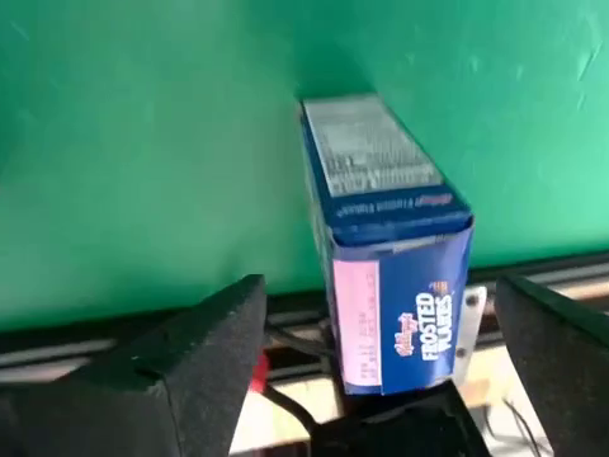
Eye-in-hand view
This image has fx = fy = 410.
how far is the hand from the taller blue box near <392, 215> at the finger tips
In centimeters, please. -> 2.3
